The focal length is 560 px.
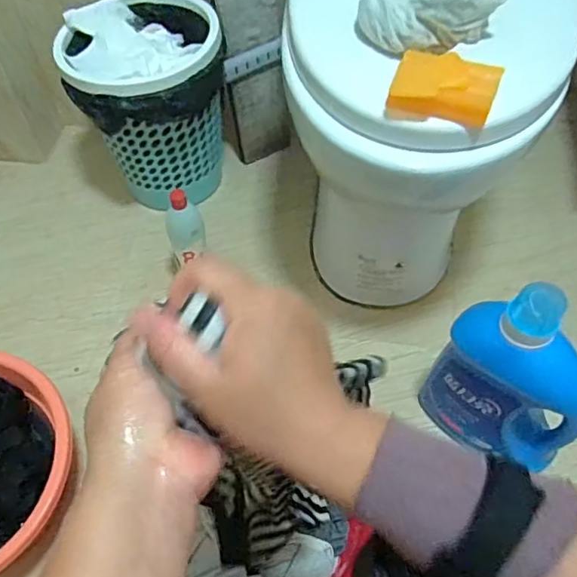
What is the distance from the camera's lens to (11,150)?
1.156 m

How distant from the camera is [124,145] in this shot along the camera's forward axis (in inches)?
38.40

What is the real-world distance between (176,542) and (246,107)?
0.963 meters

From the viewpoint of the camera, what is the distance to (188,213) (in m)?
0.879

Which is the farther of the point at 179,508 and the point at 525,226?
the point at 525,226

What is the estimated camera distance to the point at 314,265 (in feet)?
3.373

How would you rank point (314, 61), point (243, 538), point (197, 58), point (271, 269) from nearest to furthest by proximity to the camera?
1. point (243, 538)
2. point (314, 61)
3. point (197, 58)
4. point (271, 269)

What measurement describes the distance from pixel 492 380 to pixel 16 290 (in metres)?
0.813

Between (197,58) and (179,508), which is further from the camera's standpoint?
(197,58)

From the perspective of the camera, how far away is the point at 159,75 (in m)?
0.891

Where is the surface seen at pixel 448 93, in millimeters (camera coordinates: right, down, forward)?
(157, -189, 596)

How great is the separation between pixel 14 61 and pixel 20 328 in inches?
20.08

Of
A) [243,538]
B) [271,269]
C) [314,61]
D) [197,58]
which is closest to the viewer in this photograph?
[243,538]

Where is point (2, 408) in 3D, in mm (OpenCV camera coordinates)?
(-409, 172, 759)

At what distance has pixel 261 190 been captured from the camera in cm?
112.0

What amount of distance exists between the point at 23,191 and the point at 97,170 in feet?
0.519

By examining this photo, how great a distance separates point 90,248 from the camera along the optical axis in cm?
103.8

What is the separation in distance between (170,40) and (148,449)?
0.864 m

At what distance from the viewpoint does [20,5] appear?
1.074 metres

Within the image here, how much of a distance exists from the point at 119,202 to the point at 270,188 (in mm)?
294

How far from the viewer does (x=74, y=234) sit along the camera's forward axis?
106.4cm

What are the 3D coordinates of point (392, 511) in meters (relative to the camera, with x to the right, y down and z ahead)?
(0.050, 0.107, 0.256)

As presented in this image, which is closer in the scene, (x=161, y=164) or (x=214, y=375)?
(x=214, y=375)
